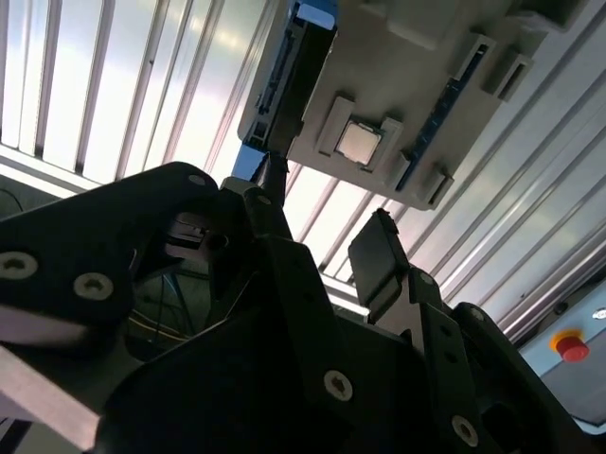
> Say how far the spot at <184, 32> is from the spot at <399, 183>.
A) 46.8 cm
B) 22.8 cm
B
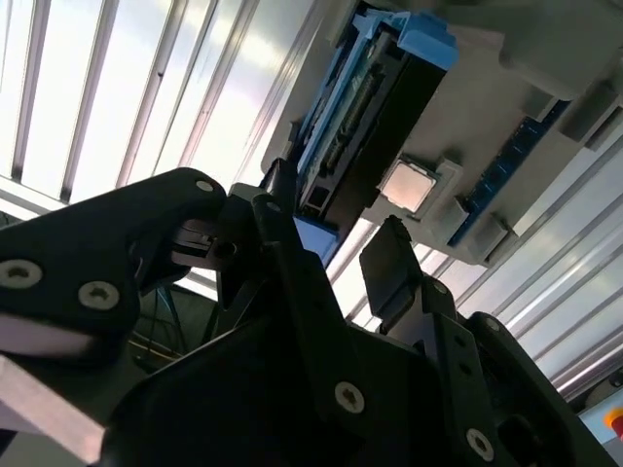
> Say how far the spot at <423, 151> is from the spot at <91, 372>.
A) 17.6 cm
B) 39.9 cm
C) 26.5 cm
C
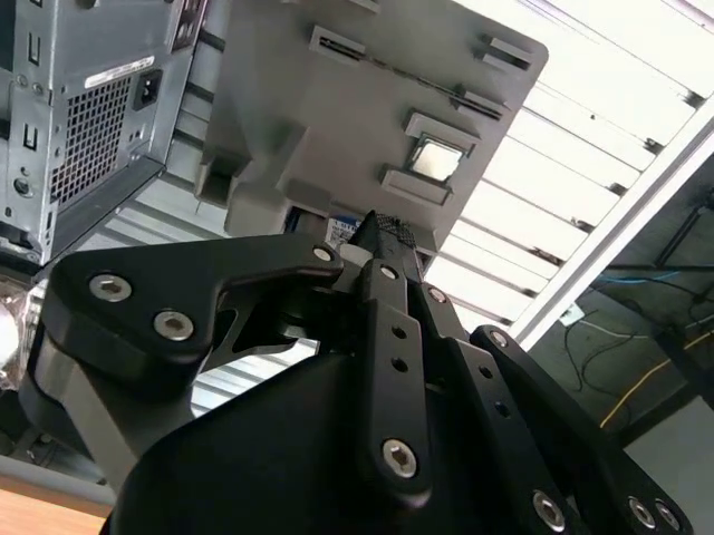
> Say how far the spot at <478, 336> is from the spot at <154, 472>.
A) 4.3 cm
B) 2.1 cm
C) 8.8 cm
C
